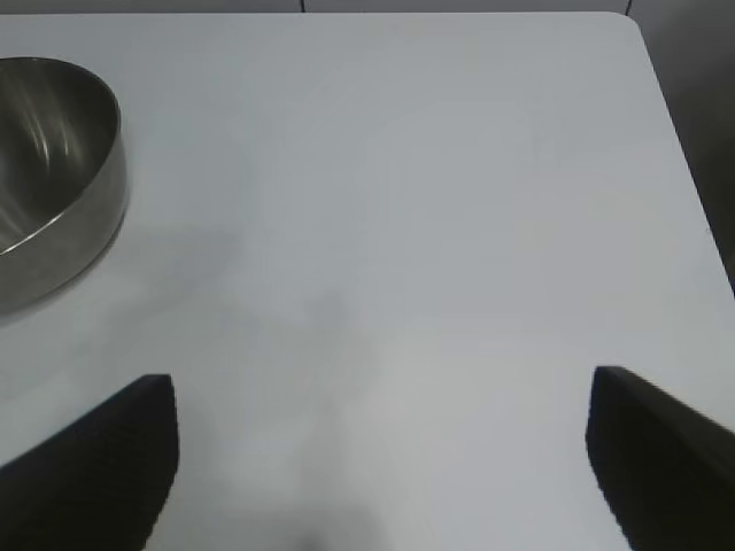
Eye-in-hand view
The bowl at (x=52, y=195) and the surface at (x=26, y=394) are 18 centimeters apart.
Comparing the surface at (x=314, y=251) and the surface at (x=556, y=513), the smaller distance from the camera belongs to the surface at (x=556, y=513).
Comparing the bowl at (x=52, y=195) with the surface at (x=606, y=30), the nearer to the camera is the bowl at (x=52, y=195).
